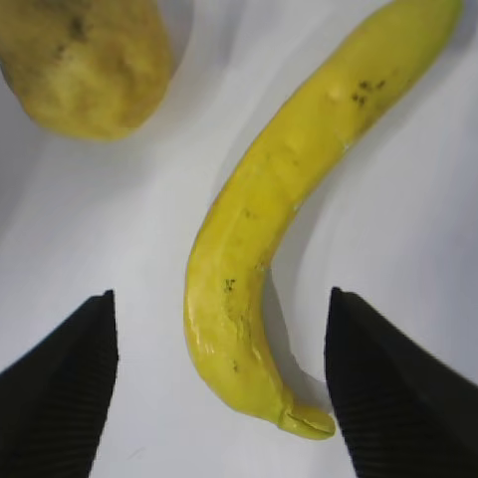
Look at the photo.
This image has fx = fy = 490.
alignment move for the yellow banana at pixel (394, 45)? 2.8in right and 2.2in up, then it's aligned.
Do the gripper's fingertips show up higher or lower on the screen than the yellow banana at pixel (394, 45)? In the photo, the gripper's fingertips appear lower than the yellow banana at pixel (394, 45).
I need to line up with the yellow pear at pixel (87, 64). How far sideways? My estimate is 1.8in left.
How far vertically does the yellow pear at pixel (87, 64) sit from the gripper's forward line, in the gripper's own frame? 2.0in up relative to the gripper axis.
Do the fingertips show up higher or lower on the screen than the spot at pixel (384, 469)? The fingertips are higher in the picture.
